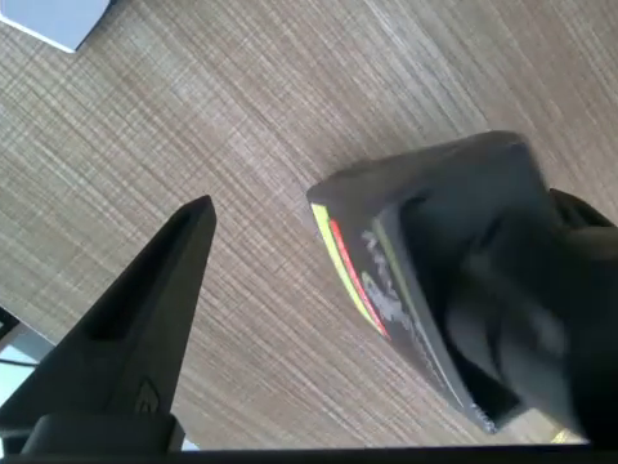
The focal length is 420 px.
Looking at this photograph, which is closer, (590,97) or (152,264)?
(152,264)

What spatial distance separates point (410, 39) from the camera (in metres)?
0.164

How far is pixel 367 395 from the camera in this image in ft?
0.672

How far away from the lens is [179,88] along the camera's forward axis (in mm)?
167

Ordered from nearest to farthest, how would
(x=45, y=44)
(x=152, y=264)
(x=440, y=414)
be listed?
(x=152, y=264)
(x=45, y=44)
(x=440, y=414)

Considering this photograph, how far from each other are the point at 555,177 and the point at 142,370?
177 millimetres

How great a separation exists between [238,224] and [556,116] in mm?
142

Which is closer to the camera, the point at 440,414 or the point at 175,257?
the point at 175,257

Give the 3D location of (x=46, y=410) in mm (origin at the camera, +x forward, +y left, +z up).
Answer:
(68, 40, -28)

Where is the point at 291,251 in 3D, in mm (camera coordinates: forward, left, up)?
(185, 7, -9)

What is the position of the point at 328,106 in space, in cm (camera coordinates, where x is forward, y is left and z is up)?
(17.1, -0.8, 5.1)

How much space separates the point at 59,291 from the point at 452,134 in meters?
0.178

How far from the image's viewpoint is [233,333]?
0.193 metres

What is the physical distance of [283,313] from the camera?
0.627ft

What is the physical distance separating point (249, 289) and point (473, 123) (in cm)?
12.0

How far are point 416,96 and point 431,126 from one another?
0.56 inches

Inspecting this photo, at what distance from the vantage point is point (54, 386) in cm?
7.2

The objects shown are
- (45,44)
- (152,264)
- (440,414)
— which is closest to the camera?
(152,264)

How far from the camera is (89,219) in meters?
0.176

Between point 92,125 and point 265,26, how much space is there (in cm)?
7.7

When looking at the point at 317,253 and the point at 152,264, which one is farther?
the point at 317,253

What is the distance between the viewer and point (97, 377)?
0.240 feet

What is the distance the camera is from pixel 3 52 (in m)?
0.160
